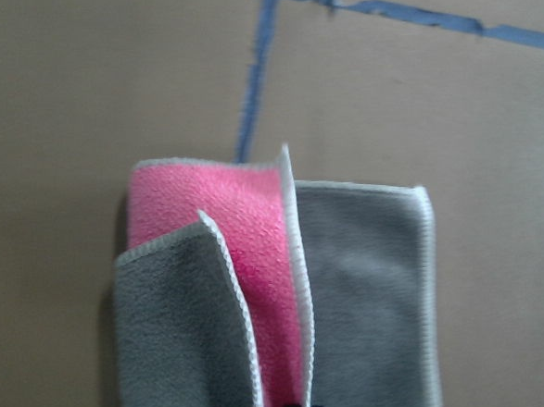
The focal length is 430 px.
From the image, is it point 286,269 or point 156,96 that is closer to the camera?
point 286,269

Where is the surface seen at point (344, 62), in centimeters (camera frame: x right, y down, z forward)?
(4.1, -8.1, 24.6)

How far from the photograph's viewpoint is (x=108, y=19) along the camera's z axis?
0.778 feet

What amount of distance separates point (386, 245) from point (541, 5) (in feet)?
0.61

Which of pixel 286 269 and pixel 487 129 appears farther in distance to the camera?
pixel 487 129

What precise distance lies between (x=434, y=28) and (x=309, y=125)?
0.10 metres

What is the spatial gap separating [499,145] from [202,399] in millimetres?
210

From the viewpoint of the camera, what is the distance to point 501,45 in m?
0.26

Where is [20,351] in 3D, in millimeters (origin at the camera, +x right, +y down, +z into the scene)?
(-121, 72, 208)

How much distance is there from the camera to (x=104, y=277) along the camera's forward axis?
216 millimetres

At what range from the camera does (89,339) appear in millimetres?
212

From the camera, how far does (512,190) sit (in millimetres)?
246

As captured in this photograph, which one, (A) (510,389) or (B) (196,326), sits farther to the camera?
(A) (510,389)

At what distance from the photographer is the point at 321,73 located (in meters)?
0.24

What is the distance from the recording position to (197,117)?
0.23 metres

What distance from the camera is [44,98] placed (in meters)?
0.23

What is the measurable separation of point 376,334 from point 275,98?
0.445 ft

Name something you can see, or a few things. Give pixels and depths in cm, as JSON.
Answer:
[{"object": "towel", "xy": [256, 244], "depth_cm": 18.6}]
